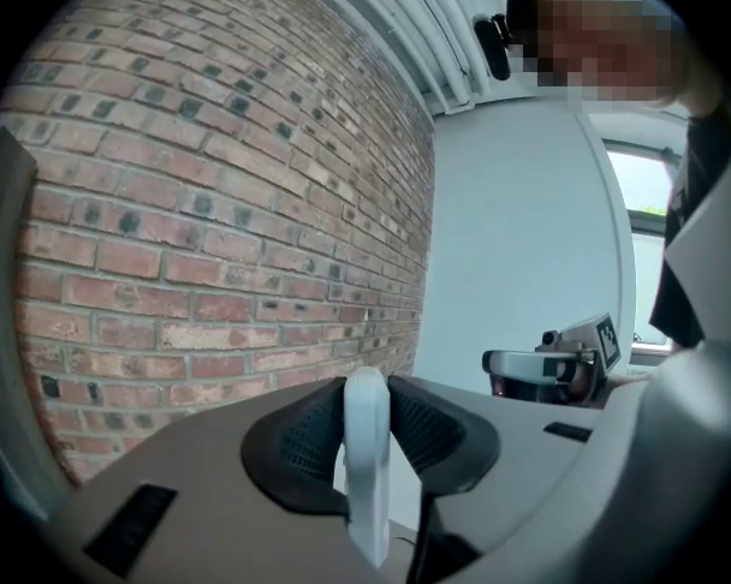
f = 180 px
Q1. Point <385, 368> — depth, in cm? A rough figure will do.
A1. About 77 centimeters.

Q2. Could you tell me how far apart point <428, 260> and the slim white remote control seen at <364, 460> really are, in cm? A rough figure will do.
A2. About 107 centimeters apart.

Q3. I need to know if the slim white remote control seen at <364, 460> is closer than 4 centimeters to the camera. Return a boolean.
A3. false

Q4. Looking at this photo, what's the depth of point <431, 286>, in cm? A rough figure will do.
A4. Depth: 103 centimeters.

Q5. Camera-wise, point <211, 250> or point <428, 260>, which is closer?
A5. That's point <211, 250>.

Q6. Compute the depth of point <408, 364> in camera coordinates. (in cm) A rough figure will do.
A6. I'd say 97 centimeters.

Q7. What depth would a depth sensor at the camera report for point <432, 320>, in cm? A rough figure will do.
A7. Estimated at 100 centimeters.

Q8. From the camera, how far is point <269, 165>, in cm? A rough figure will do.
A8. Point <269, 165> sits about 32 centimeters away.

